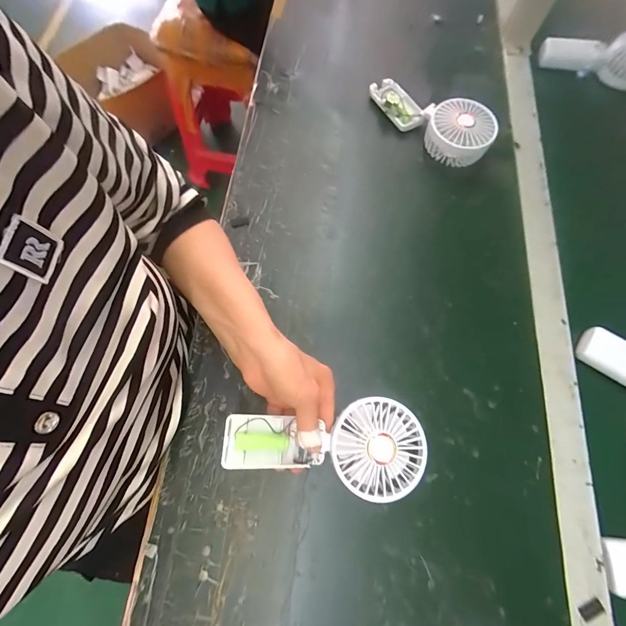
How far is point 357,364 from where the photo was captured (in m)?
0.34

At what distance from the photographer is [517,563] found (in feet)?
0.93

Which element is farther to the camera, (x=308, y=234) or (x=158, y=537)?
(x=308, y=234)

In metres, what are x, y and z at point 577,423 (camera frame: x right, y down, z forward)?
(0.286, 0.120, 0.334)

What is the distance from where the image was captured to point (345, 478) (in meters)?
0.27

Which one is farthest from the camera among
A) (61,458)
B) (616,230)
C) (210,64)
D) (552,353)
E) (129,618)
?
(210,64)

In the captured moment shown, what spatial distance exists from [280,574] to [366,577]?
0.259 feet

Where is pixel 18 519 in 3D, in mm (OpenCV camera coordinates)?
(-163, 114, 170)

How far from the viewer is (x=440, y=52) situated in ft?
1.82

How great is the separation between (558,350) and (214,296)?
38.9 cm

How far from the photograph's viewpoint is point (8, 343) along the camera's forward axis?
162 mm

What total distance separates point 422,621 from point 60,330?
377 millimetres

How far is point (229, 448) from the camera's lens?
0.27 m

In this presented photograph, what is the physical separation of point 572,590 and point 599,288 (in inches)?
22.56

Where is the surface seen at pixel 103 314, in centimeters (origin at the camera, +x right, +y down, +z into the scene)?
(-14.3, 0.1, 21.0)

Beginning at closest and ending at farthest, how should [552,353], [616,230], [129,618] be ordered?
[129,618], [552,353], [616,230]

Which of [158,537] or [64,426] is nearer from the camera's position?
[64,426]

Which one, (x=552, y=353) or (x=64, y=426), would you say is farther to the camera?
(x=552, y=353)

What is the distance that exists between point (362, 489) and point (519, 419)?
0.19m

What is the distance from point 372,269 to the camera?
1.257 feet

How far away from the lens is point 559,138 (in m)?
0.55

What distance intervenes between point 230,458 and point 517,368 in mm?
317

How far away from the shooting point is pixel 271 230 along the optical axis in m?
0.39
